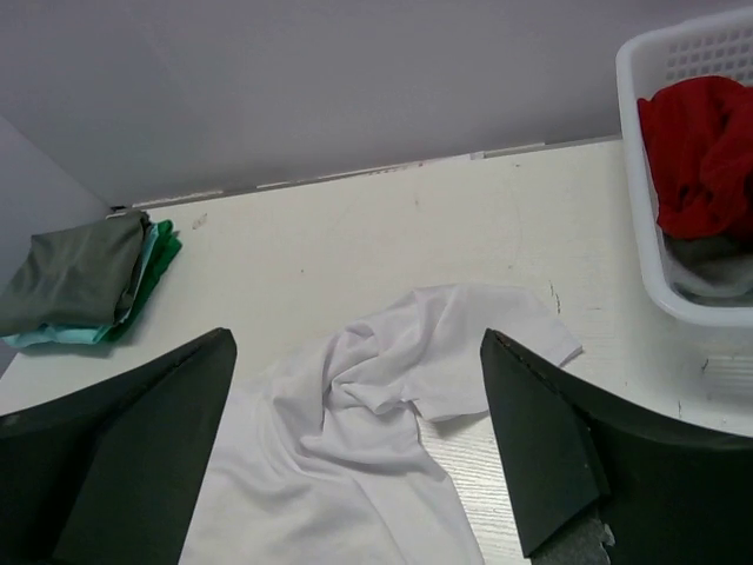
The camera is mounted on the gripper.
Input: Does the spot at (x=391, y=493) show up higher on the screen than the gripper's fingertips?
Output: no
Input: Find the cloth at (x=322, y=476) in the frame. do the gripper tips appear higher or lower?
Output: higher
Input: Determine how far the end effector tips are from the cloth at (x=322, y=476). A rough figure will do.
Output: 33cm
